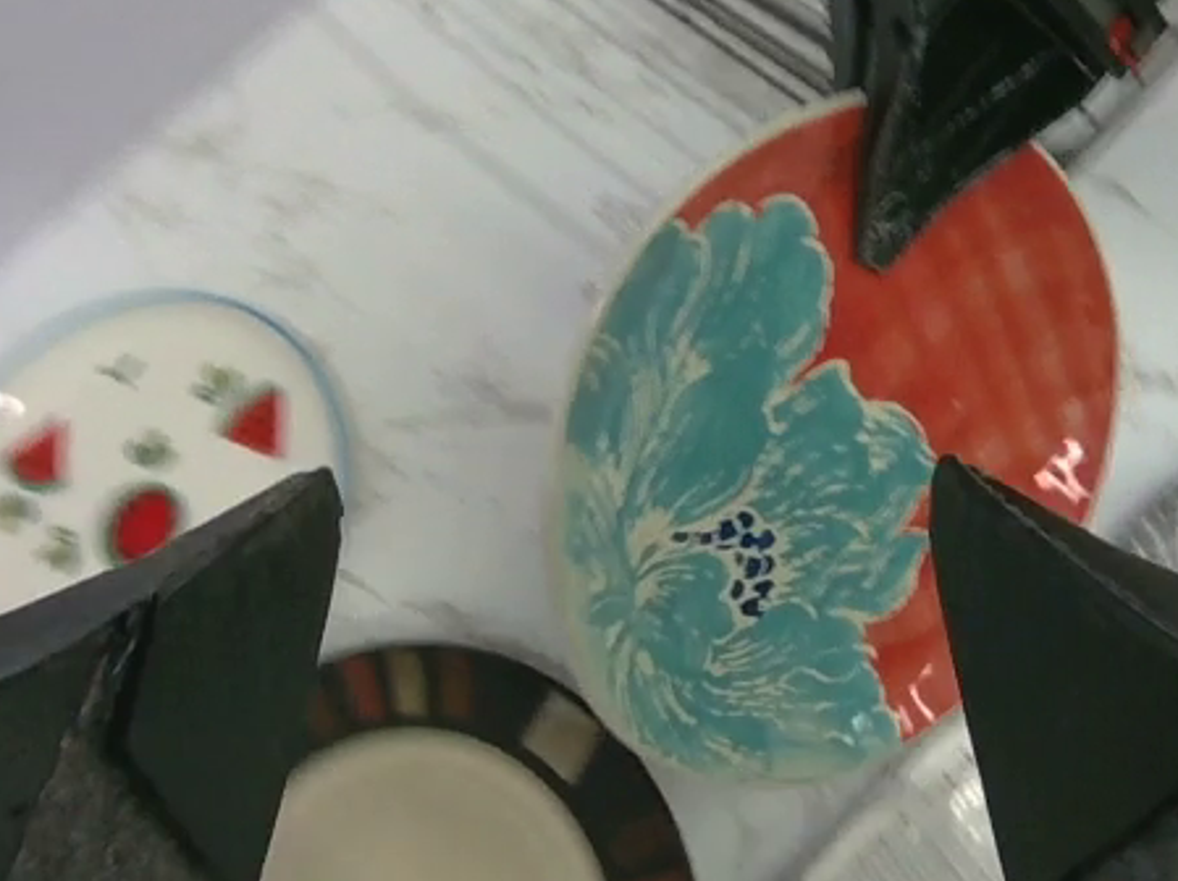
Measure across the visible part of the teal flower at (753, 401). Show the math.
Physical size ≈ 16.9 cm
Edges: (717, 768), (774, 197)
Apparent size = √((774 − 717)² + (768 − 197)²) = 574 px
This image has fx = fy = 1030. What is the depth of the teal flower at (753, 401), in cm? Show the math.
Distance from the camera = focal length × physical size ÷ apparent size = 1030 × 16.9 ÷ 574 = 30.3 cm
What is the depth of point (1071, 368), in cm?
34.0
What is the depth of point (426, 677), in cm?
39.8
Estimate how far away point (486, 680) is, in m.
0.393
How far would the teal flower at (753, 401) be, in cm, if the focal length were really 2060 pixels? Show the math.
Distance from the camera = focal length × physical size ÷ apparent size = 2060 × 16.9 ÷ 574 = 60.7 cm
